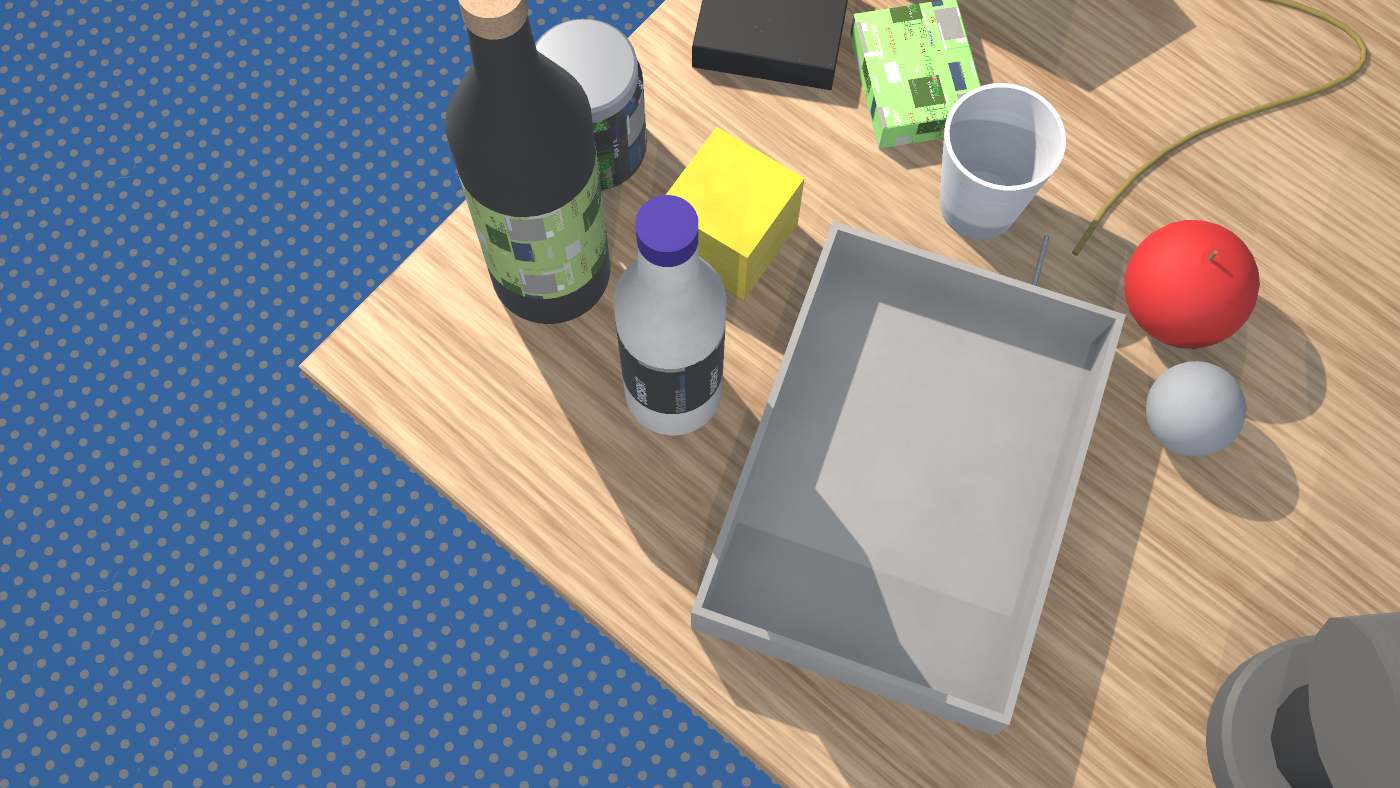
Depth ordering question: the spot at (724,775) in front of the ball near (1196,409) relative to the camera? (yes/no) no
Figure out whether the cube near (739,208) or the bottle near (528,168) is nearer the camera. the bottle
From the camera, how far is the spot at (981,692)? 0.865 m
What distance is there between the spot at (650,124) and the cube near (739,208)? 0.126 m
is the spot at (77,612) more distant from the lens than the spot at (997,568)
(yes/no) yes
Tell me how far into the scene the spot at (457,301) sits, measured from the camera. 0.949 m
depth from camera for the spot at (1171,683) 0.870 m
Where along the depth axis is the spot at (650,124), counting from the camera? 0.992 m
